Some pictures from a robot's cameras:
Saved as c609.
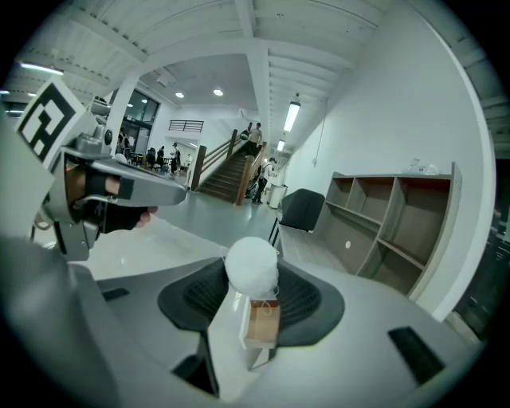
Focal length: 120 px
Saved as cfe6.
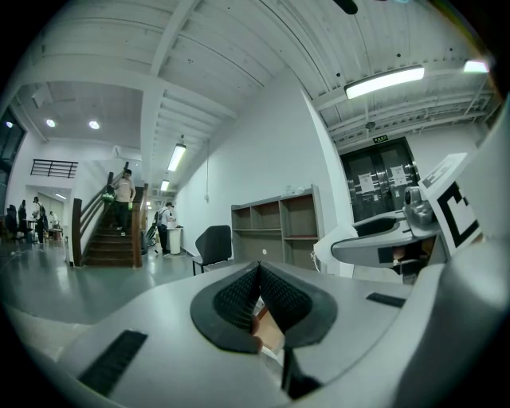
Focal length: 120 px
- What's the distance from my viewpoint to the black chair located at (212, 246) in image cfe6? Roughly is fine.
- 1.2 m
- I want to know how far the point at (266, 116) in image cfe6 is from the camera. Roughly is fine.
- 1.2 m
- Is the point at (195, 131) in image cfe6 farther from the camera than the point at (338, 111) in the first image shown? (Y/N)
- Y
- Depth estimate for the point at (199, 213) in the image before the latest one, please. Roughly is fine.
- 1.9 m
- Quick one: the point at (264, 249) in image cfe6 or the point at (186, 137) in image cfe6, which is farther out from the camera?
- the point at (186, 137) in image cfe6
